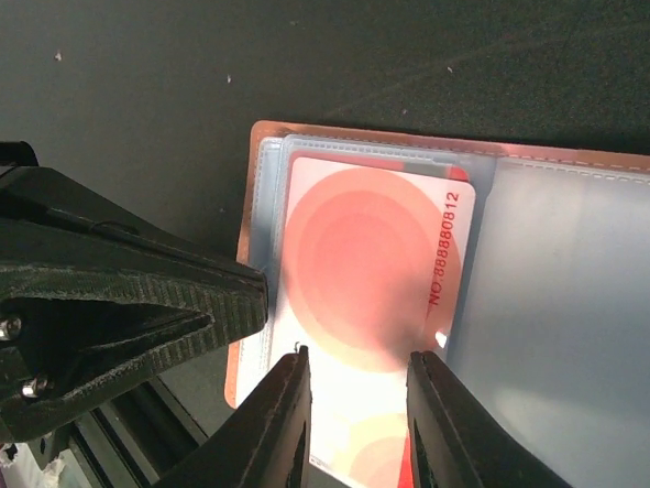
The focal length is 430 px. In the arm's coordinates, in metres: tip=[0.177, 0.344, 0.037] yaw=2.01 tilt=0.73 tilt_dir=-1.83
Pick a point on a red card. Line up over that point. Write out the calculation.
Red card: at (373, 278)
Spot straight below the gripper: (397, 354)
Gap right in the image: about -0.007 m
Gap up in the image: about 0.019 m
Image right, in the arm's axes = (cos(yaw), sin(yaw)) = (cos(2.01), sin(2.01)) = (-0.425, 0.905)
Image up, in the arm's axes = (-sin(yaw), cos(yaw)) = (-0.905, -0.425)
Move = gap right * image right + gap up * image up = -0.007 * (-0.425, 0.905) + 0.019 * (-0.905, -0.425) = (-0.014, -0.014) m
New position = tip + move = (0.177, 0.344) + (-0.014, -0.014) = (0.163, 0.330) m
Distance to move = sqrt((-0.014)^2 + (-0.014)^2) = 0.01980 m
Lined up to begin with (within 0.02 m)? 0.01980 < 0.02, so yes
